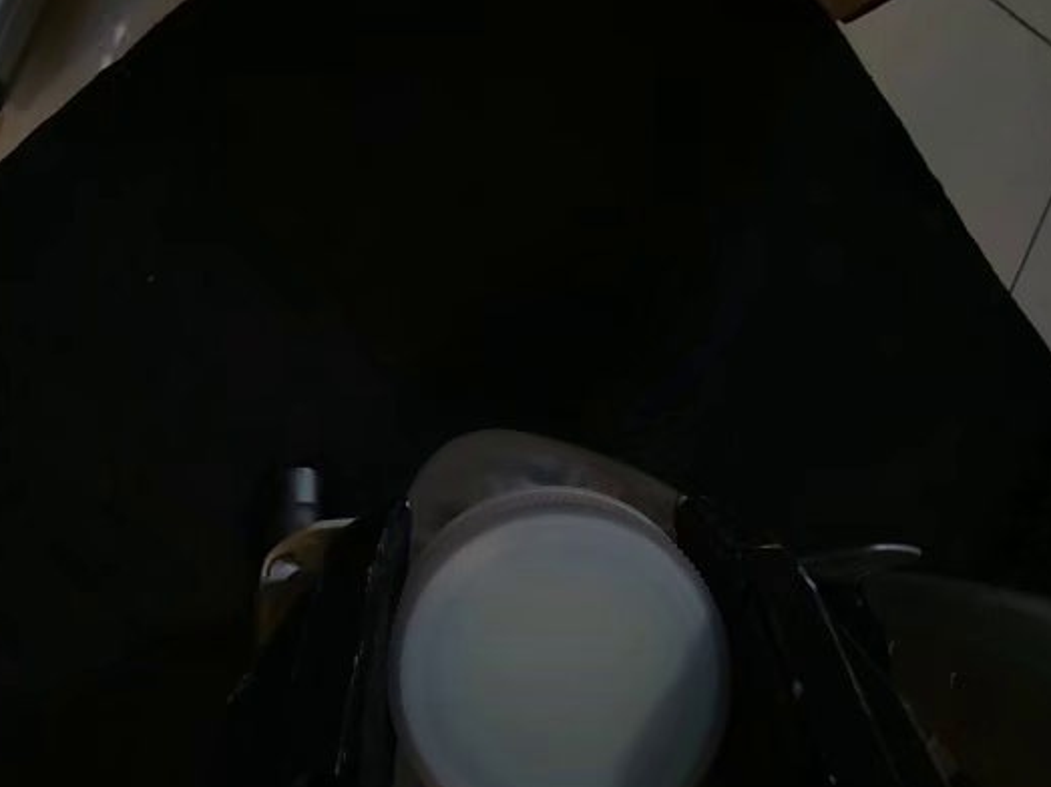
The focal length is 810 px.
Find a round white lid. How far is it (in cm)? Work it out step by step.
Location: (557, 677)
Edges: (394, 666), (724, 666)
Apparent size = 724 - 394 = 330 px
True size: about 3.4 cm
Distance = focal length * true size / apparent size = 810 * 3.4 / 330 = 8.3 cm
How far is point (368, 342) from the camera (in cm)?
54.9
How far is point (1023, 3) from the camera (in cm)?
74.9
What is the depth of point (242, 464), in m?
0.533
